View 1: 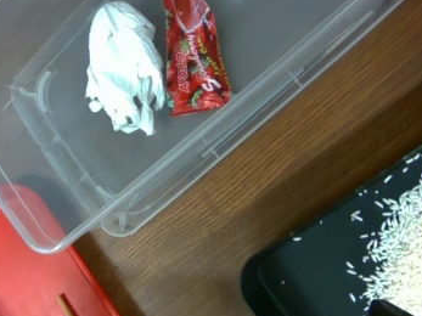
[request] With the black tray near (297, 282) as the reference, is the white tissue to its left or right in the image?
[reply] left
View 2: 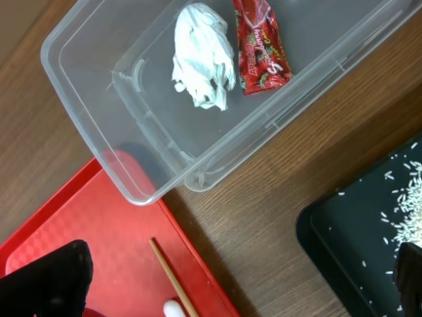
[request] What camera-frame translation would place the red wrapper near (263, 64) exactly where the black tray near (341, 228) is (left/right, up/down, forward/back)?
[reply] right by 7.6 cm, down by 15.9 cm, back by 0.1 cm
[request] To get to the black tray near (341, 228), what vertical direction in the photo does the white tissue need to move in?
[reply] down
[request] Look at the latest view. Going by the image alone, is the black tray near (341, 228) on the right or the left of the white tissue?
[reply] right
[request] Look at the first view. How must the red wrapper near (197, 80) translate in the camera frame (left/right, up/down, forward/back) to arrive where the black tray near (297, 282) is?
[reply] right by 7.8 cm, down by 15.5 cm, forward by 0.7 cm
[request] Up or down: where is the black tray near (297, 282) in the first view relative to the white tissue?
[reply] down
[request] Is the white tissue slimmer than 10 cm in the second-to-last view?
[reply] yes
